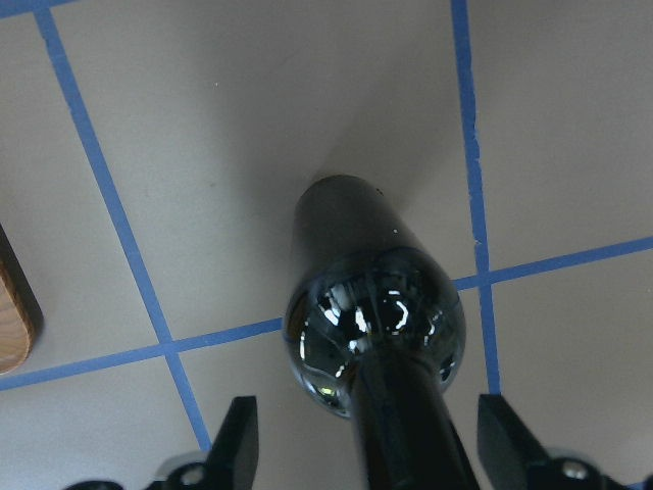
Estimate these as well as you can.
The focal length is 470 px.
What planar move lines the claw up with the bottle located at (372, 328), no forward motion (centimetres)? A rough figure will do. right 0 cm; up 3 cm
